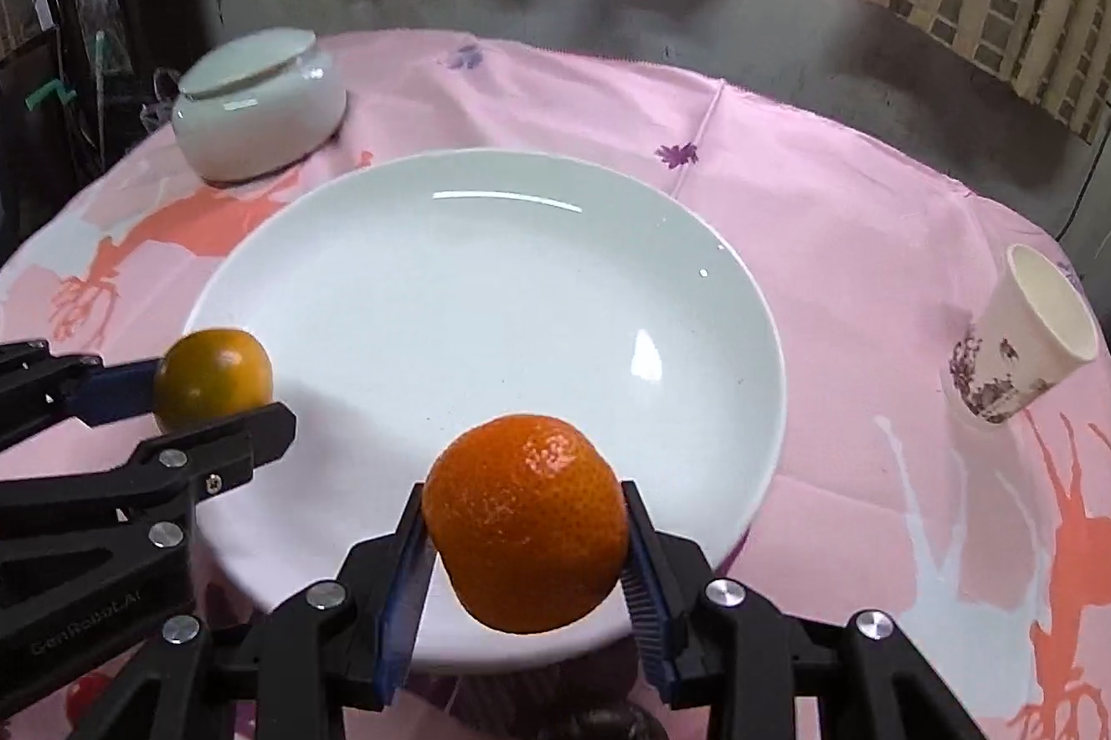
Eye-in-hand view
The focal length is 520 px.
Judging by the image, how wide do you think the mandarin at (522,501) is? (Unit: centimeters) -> 3.7cm.
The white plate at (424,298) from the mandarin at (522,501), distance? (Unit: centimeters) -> 16.9cm.
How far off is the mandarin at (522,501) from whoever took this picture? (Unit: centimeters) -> 8.8cm.
